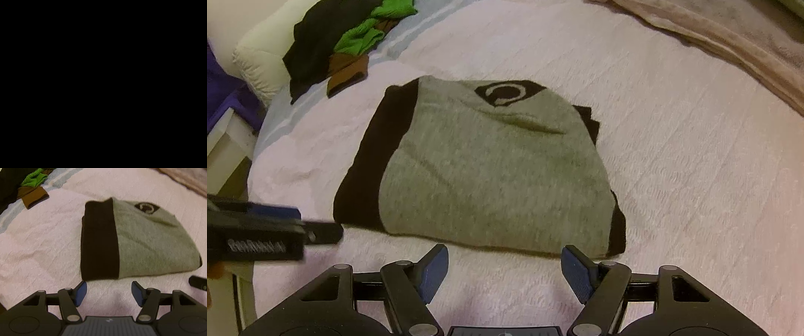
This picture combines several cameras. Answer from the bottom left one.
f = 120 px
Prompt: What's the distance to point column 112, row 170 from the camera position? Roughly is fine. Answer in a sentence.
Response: It's about 43 cm away.

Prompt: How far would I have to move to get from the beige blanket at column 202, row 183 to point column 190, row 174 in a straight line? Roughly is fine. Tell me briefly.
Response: Roughly 7 cm in a straight line.

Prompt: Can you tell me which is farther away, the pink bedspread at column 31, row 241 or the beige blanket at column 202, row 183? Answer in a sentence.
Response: My answer is the beige blanket.

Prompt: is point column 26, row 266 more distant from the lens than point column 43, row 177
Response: no

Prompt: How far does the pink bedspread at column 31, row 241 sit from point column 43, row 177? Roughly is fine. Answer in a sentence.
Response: My estimate is 35 cm.

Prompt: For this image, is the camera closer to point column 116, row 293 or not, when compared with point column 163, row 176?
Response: yes

